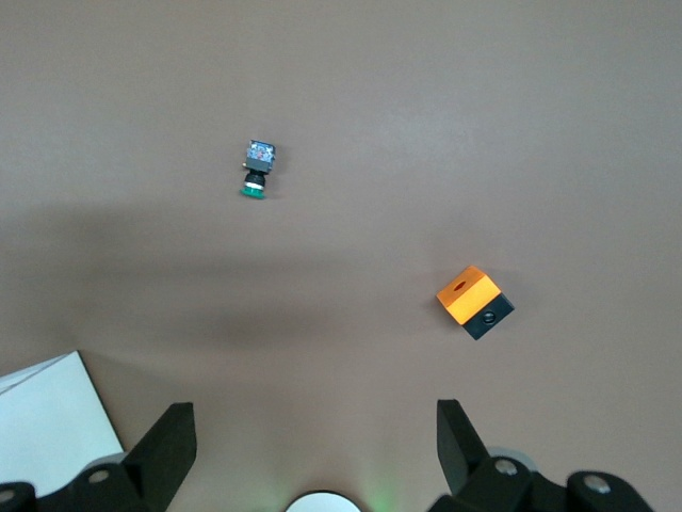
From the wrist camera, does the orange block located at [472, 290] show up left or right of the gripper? right
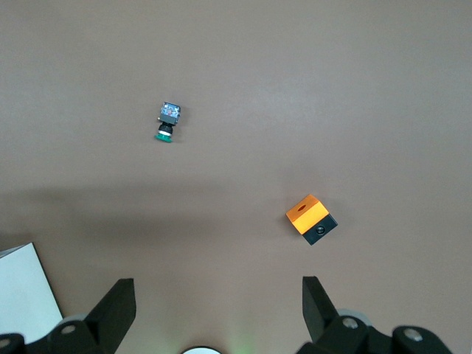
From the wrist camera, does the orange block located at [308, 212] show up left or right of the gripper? right
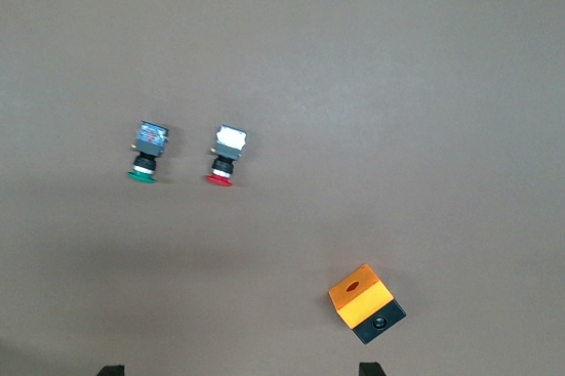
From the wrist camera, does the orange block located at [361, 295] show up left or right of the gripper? right
